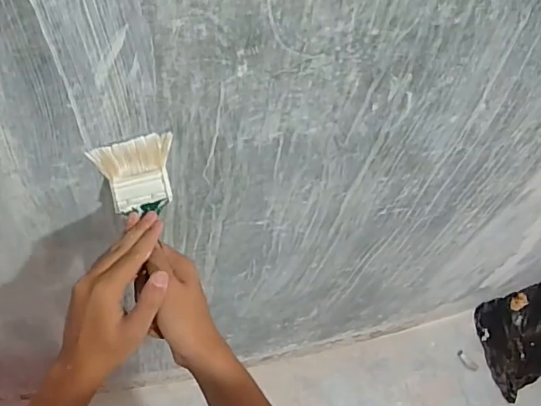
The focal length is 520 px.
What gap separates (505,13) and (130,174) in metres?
0.466

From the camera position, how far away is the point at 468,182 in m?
0.857

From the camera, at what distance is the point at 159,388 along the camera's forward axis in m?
1.412

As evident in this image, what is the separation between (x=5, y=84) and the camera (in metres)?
0.382

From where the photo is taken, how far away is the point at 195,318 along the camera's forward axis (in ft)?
1.565

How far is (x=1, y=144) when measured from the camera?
0.437 m

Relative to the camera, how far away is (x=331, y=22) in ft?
1.503

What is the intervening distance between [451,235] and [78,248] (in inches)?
30.21

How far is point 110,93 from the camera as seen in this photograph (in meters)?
0.439

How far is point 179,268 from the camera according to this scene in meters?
0.500

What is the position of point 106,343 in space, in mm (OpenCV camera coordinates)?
(-150, 134, 458)

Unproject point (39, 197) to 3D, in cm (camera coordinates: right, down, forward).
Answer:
(-25.4, -0.6, 53.0)

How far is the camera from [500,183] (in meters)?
0.913

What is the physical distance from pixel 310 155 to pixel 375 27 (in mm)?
195

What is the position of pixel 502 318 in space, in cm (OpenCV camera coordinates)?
(93.6, 40.9, 182.2)
